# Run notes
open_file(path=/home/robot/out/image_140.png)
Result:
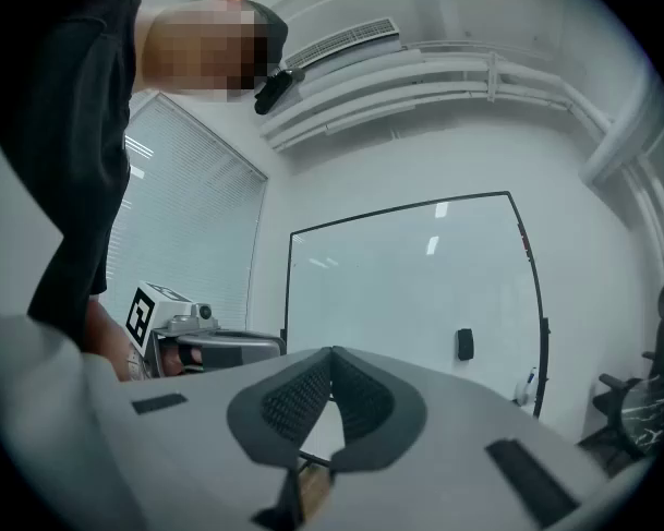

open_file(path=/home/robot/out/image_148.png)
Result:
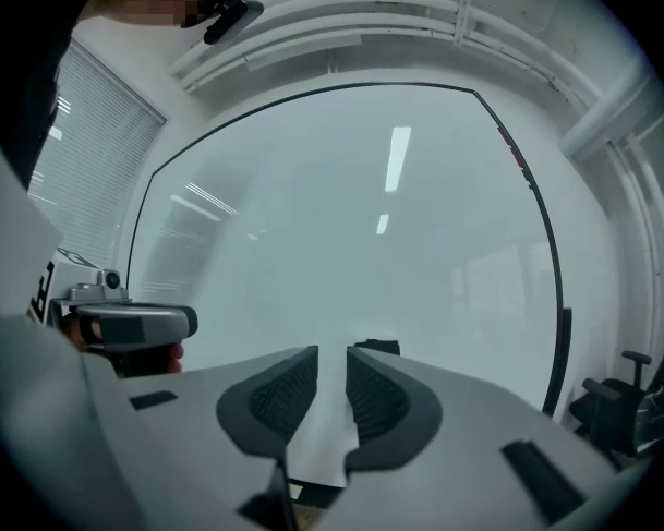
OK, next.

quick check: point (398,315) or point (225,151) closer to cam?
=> point (398,315)
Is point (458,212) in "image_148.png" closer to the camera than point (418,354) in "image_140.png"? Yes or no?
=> yes
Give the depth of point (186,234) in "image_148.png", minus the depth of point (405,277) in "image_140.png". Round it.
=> -0.36 m
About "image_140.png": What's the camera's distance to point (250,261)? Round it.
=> 1.14 m
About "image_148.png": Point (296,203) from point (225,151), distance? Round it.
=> 0.31 m
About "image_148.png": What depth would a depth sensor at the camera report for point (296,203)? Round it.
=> 0.27 m
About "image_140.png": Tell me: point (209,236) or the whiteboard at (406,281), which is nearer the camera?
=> the whiteboard at (406,281)
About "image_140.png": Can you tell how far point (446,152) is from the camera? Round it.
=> 1.00 m
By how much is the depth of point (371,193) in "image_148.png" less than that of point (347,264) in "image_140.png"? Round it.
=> 0.55 m
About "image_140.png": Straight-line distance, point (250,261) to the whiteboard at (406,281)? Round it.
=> 1.04 m
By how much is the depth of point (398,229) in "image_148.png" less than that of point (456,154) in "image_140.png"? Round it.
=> 0.73 m
